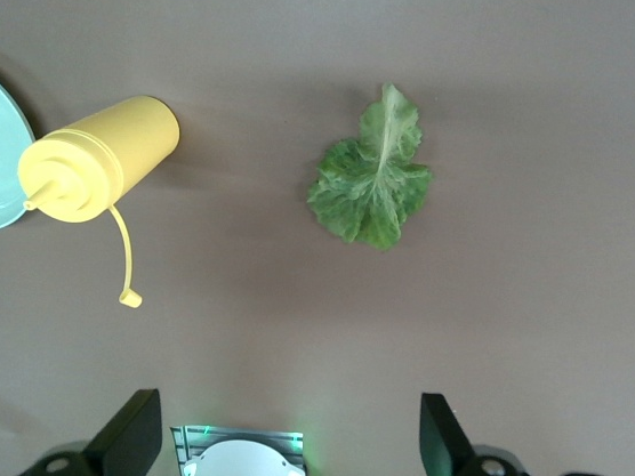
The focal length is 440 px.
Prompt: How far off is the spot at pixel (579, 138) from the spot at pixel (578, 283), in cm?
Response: 17.6 cm

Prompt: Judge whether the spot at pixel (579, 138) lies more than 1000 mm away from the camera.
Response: no

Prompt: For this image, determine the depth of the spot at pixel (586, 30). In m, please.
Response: 0.387 m

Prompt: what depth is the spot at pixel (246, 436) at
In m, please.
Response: 0.666 m

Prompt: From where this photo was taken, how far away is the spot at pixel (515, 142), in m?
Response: 0.437 m

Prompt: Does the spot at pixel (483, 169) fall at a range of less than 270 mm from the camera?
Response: no

